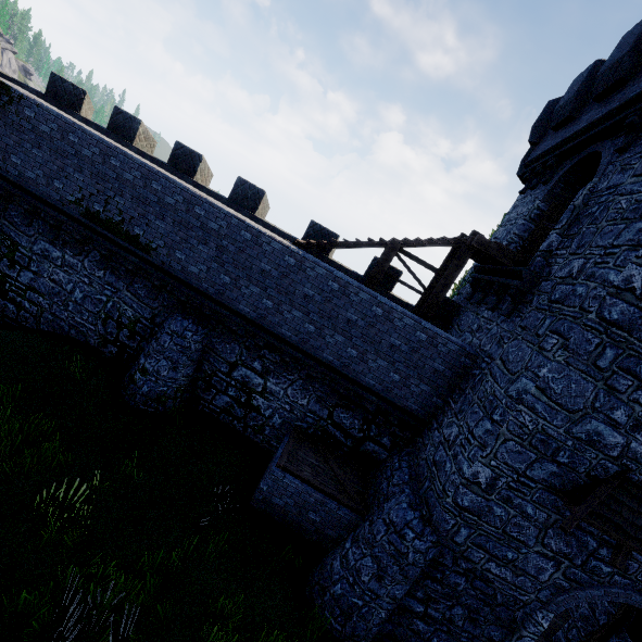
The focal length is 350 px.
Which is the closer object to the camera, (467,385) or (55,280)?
(467,385)

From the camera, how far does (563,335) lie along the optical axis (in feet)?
23.3

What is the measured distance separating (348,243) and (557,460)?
783 centimetres

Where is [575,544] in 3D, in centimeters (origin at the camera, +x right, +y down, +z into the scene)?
(561, 494, 755)

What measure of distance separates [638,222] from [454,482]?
21.6 feet

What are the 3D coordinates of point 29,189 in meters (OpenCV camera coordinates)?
(-9.25, -4.17, 11.20)

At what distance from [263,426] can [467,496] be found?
22.7 feet

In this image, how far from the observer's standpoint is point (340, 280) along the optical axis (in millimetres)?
10352

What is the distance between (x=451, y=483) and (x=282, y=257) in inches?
294

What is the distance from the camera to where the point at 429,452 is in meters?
9.73

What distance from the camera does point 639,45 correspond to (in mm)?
9292

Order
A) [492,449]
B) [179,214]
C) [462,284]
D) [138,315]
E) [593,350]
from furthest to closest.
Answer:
[462,284] > [138,315] > [179,214] > [492,449] > [593,350]

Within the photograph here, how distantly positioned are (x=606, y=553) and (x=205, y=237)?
12815mm

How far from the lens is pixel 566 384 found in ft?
22.9

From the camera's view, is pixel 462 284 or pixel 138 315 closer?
pixel 138 315

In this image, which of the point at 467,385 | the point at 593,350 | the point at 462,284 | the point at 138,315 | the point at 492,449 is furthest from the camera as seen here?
the point at 462,284

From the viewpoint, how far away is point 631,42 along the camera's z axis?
9.36m

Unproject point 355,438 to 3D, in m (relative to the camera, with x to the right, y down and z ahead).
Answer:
(1.18, 3.98, 11.72)

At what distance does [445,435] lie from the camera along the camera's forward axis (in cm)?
939

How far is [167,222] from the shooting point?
425 inches

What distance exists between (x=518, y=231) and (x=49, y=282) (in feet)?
54.8

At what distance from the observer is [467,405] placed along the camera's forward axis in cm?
914

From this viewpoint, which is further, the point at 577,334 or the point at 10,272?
the point at 10,272
